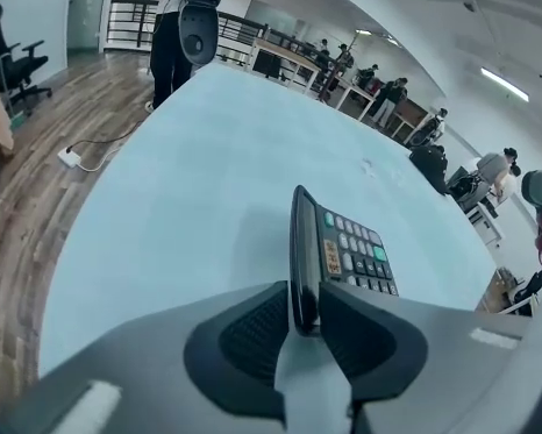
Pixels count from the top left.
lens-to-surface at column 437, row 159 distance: 21.2 inches
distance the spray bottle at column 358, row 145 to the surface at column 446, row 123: spray bottle not visible
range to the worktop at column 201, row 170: 7.7 inches
